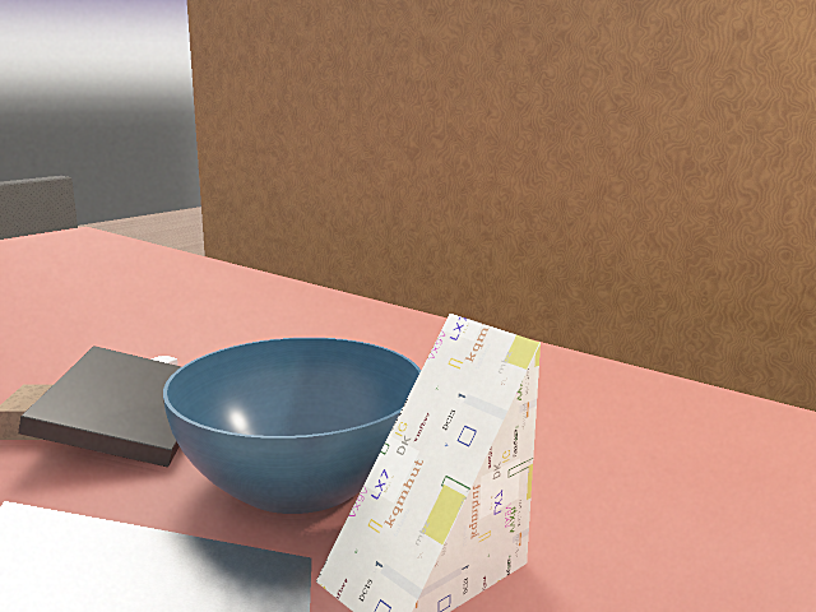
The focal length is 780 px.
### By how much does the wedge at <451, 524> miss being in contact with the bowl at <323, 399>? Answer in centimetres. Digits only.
1.1

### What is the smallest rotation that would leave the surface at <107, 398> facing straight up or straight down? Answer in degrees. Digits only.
15

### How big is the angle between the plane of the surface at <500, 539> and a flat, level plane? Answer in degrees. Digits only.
90

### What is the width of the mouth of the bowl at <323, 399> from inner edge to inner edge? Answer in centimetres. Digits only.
13.8

